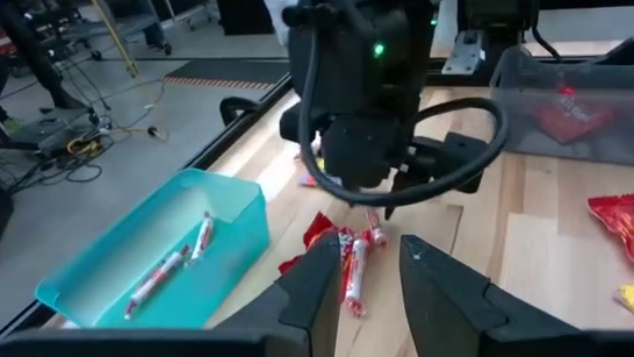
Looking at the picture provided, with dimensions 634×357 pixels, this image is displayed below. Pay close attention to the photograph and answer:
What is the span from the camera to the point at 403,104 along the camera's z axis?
11.06 inches

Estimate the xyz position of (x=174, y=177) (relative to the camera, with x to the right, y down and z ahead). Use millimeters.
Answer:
(-159, -1, 429)

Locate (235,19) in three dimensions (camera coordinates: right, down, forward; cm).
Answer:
(-89.1, -174.2, 418.6)

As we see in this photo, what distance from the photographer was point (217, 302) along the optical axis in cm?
35.3

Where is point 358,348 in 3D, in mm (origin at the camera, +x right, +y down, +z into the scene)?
(33, 133, 291)

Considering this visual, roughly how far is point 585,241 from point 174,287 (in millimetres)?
355

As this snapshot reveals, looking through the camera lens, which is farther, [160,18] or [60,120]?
[160,18]

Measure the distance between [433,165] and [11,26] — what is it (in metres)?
3.450

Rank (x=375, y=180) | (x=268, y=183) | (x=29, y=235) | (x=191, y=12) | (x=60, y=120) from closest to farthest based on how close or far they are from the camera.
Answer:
(x=375, y=180)
(x=268, y=183)
(x=29, y=235)
(x=60, y=120)
(x=191, y=12)

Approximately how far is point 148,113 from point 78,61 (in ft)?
6.979

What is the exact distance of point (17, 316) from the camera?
37.4cm

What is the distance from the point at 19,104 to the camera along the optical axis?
3.757 meters

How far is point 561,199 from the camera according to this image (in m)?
0.365

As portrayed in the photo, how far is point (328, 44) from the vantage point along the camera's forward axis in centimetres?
22.4

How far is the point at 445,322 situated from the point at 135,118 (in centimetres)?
343.8

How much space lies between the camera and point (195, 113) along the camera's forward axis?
2.962m

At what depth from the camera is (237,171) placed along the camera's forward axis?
1.755 ft

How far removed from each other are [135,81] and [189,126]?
4.861 feet

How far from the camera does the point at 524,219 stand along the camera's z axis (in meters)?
0.356

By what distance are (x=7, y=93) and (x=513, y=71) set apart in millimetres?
5152

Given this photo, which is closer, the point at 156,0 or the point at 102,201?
the point at 102,201

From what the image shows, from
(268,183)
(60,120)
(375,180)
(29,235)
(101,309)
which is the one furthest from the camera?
(60,120)

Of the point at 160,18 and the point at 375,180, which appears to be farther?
the point at 160,18
